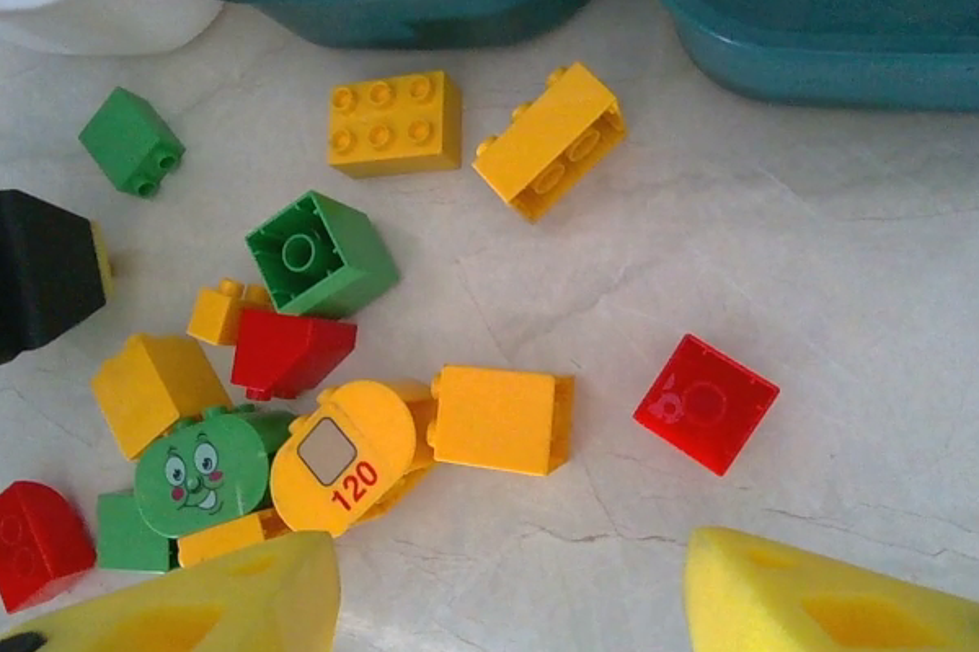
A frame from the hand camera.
(1) If the image were spun a whole turn in its own plane, would the yellow lego near (501, 418) lie to the left or right of the red lego near (705, 401)?
Solution: left
(2) To drag a cursor across this photo from the yellow lego near (501, 418) to the red lego near (705, 401), which way would you move the mouse, right or left?
Solution: right
